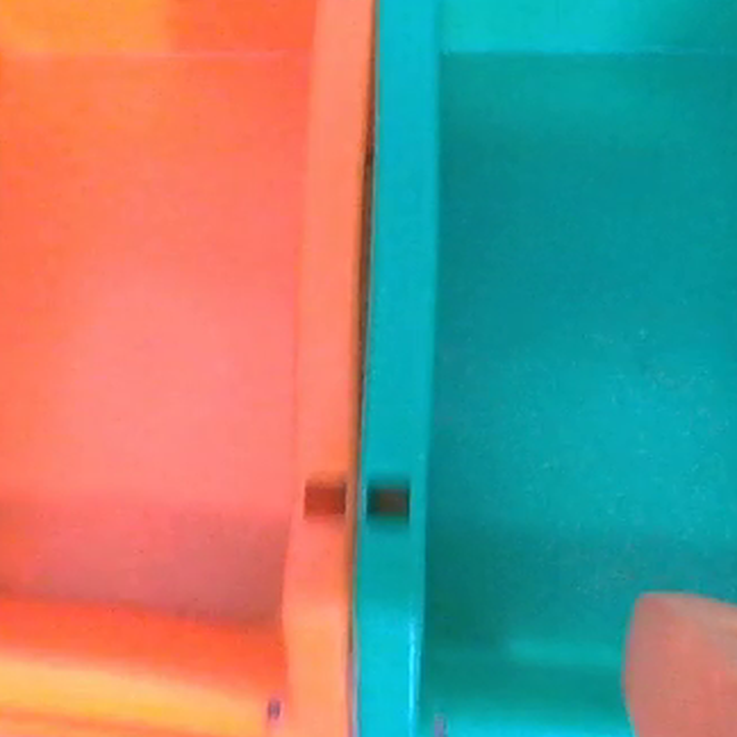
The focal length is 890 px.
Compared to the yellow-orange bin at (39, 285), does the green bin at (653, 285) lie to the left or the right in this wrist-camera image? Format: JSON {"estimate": "right"}
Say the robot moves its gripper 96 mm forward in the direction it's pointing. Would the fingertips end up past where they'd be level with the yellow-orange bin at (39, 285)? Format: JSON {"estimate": false}
